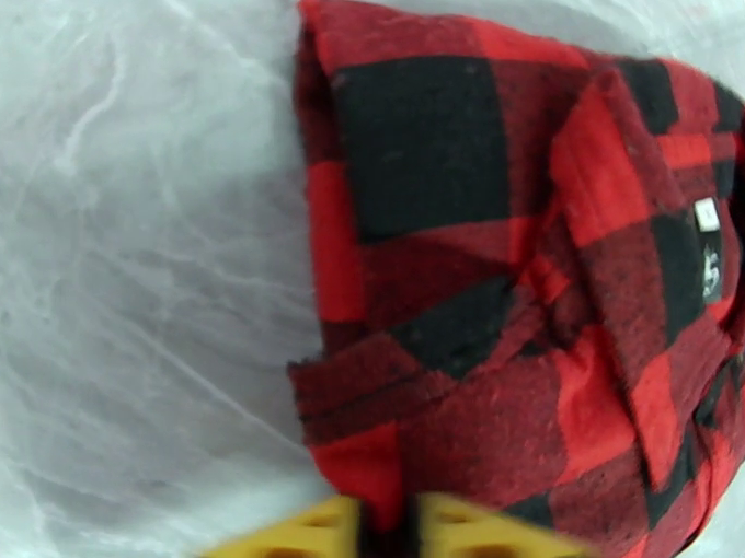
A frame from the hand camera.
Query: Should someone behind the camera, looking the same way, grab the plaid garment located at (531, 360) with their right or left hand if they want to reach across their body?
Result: left
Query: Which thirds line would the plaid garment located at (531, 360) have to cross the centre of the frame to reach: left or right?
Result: left
